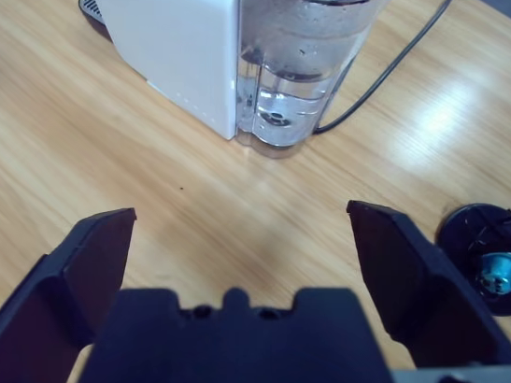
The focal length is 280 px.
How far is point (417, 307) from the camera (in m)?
0.08
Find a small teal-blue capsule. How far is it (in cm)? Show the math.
Pixel: (500, 271)
Endpoints: (500, 252), (500, 295)
Size in pixels = 295 − 252 = 43 px
Physical size ≈ 3.6 cm
Distance = focal length × physical size / size in pixels = 280 × 3.6 / 43 = 23.4 cm
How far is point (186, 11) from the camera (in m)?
0.19
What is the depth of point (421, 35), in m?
0.35
